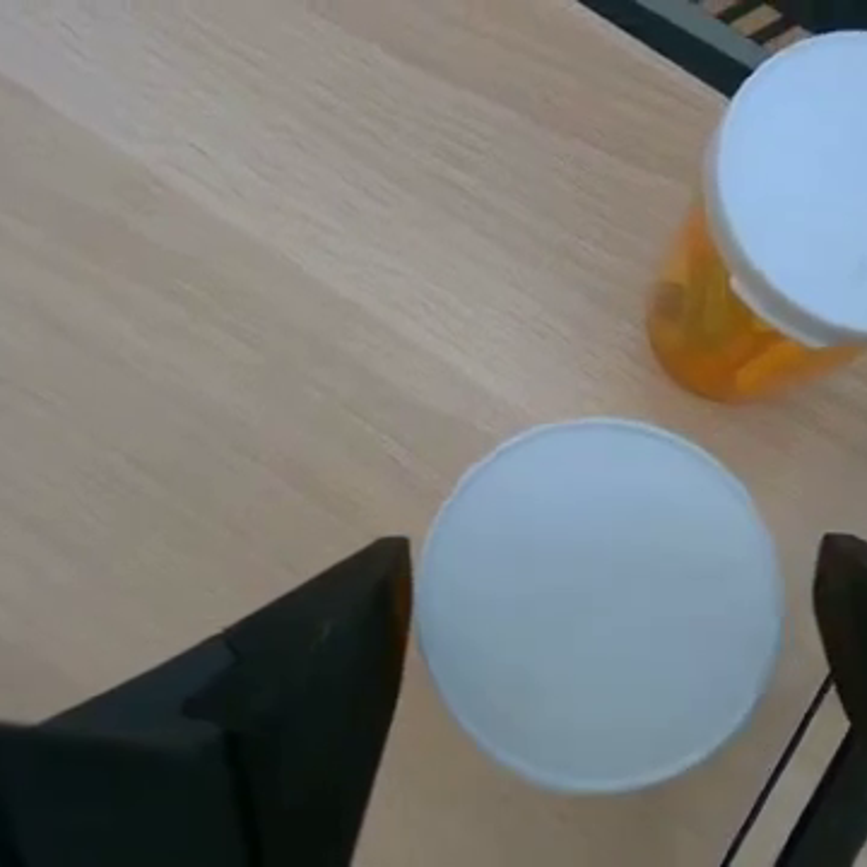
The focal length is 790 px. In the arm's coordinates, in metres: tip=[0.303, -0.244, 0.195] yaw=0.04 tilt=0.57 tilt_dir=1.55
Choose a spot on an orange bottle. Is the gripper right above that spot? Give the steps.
Orange bottle: at (593, 600)
Spot straight below the gripper: (617, 568)
Gap right in the image ≈ -0.004 m
Gap up in the image ≈ -0.005 m
Image right, in the arm's axes = (cos(yaw), sin(yaw)) = (cos(0.04), sin(0.04)) = (0.999, 0.040)
Image up, in the arm's axes = (-sin(yaw), cos(yaw)) = (-0.040, 0.999)
Move = gap right × image right + gap up × image up = -0.004 × (0.999, 0.040) + (-0.005) × (-0.040, 0.999) = (-0.004, -0.005) m
Target = tip + move = (0.303, -0.244) + (-0.004, -0.005) = (0.299, -0.249) m
Length of the move = √((-0.004)² + (-0.005)²) = 0.006 m
Lined up (within 0.02 m)? 0.006 < 0.02, so yes
